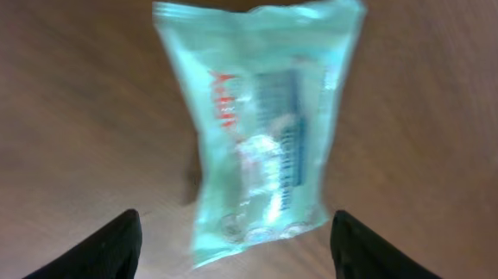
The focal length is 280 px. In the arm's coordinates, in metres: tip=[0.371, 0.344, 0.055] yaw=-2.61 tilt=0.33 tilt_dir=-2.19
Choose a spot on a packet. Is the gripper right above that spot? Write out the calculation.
Packet: at (261, 58)
Going straight down, the gripper lands at: (200, 160)
Offset right in the image ~ 0.021 m
Offset up in the image ~ 0.053 m
Image right, in the arm's axes = (cos(yaw), sin(yaw)) = (cos(-2.61), sin(-2.61)) = (-0.862, -0.507)
Image up, in the arm's axes = (-sin(yaw), cos(yaw)) = (0.507, -0.862)
Move = offset right * image right + offset up * image up = 0.021 * (-0.862, -0.507) + 0.053 * (0.507, -0.862) = (0.009, -0.056) m
Target = tip + move = (0.371, 0.344) + (0.009, -0.056) = (0.380, 0.288) m
Length of the move = sqrt(0.009**2 + (-0.056)**2) = 0.057 m
Lined up (within 0.02 m)? 0.057 >= 0.02, so no
